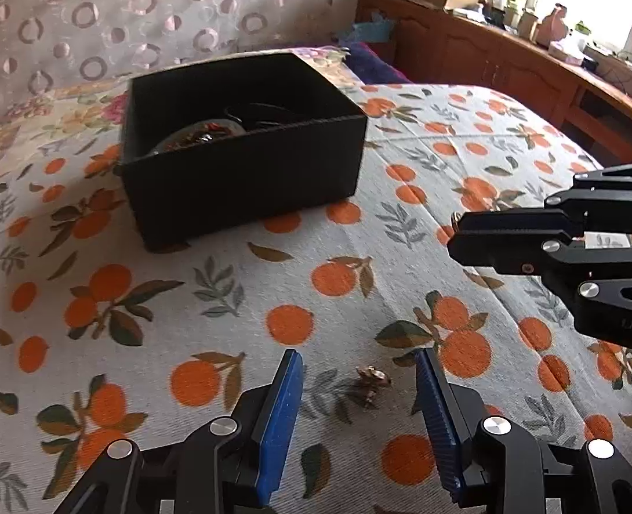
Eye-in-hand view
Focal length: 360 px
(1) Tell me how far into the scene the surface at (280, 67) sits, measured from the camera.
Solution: 24.7 cm
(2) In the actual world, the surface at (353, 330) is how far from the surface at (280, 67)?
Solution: 20.5 cm
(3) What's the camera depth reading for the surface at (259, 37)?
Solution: 178.8 cm
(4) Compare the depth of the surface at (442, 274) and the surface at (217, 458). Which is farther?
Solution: the surface at (442, 274)
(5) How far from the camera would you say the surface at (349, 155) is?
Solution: 18.7 cm
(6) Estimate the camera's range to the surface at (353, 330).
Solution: 15.5 cm
